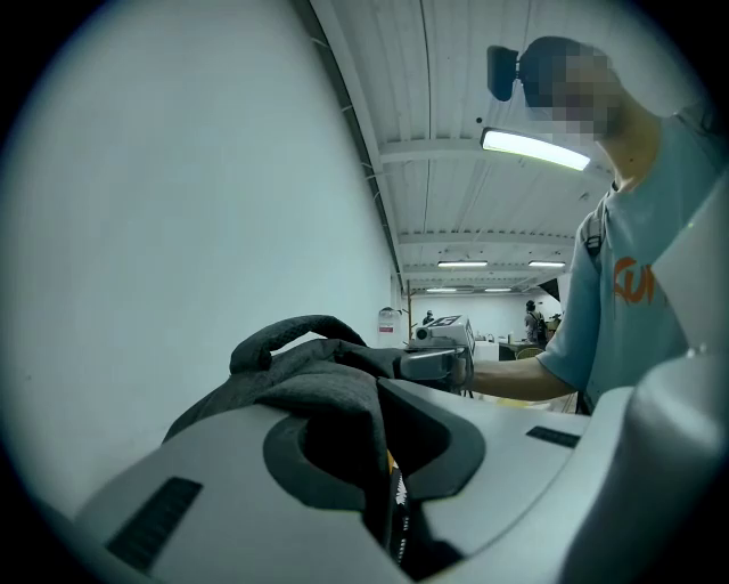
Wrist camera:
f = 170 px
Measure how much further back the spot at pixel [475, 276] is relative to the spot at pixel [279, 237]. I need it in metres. 3.814
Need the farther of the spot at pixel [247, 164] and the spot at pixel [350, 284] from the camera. spot at pixel [350, 284]
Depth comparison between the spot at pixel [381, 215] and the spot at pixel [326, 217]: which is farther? spot at pixel [381, 215]
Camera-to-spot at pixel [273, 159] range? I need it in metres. 0.461
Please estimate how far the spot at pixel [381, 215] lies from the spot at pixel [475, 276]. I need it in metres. 3.393
